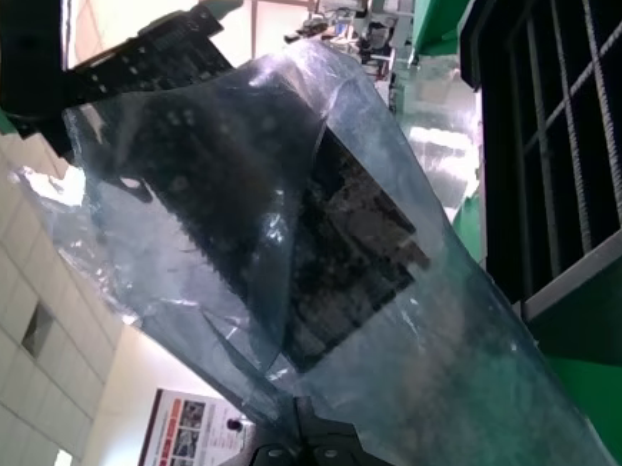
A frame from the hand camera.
[request] How much distance separates the camera from the point at (564, 319)?
[reply] Roughly 35.1 centimeters.
[request] How much distance separates the camera from the point at (545, 203)?
[reply] Roughly 44.2 centimeters.
[request] How much distance separates the camera from the point at (518, 66)?
[reply] Roughly 50.8 centimeters.
[request] How much distance separates the camera from the point at (378, 25)?
[reply] Roughly 600.1 centimeters.
[request] How much distance separates the camera from the point at (518, 265)?
[reply] Roughly 44.2 centimeters.
[request] How much distance separates the camera from the point at (140, 16)?
[reply] Roughly 746.2 centimeters.
[request] What's the distance from my viewpoint to the point at (126, 428)?
[reply] It's 788.1 centimeters away.
[request] distance the point at (140, 16) and the point at (126, 428)
[reply] The distance is about 576.2 centimeters.
